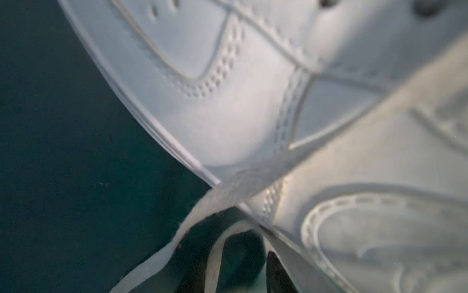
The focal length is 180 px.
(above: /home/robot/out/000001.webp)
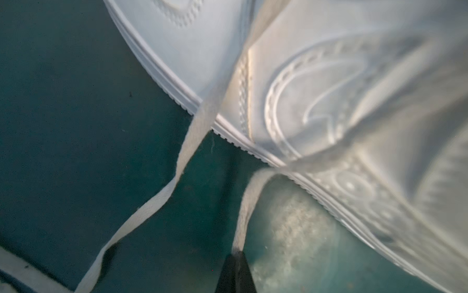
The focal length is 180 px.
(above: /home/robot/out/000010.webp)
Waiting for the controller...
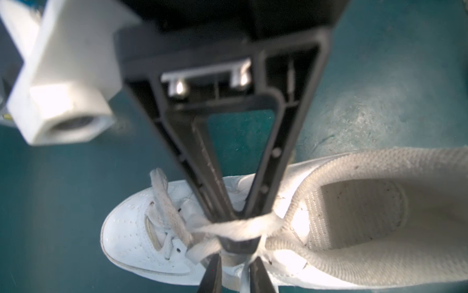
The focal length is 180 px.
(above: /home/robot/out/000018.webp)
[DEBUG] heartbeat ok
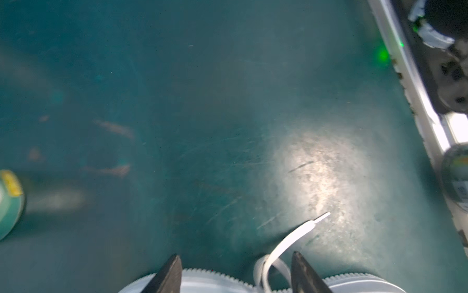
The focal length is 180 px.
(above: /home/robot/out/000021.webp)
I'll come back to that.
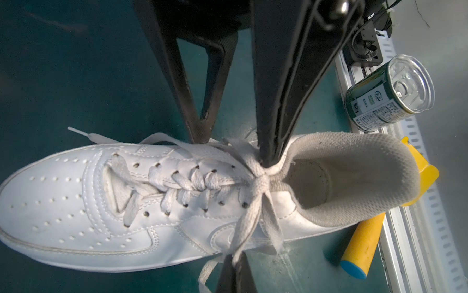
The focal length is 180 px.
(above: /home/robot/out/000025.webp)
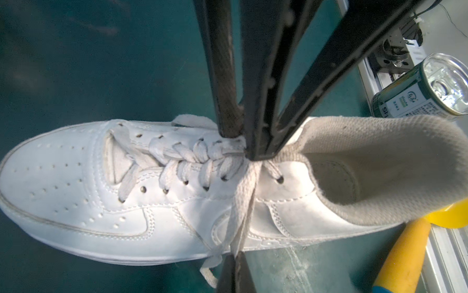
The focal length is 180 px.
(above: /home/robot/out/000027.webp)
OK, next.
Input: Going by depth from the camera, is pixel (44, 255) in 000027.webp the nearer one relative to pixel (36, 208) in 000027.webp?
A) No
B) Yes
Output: A)
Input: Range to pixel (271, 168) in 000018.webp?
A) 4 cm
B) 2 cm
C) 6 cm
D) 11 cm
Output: C)
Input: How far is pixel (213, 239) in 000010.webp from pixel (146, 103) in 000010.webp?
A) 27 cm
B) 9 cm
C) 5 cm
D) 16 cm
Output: B)
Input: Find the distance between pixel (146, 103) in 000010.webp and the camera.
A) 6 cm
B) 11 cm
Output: B)
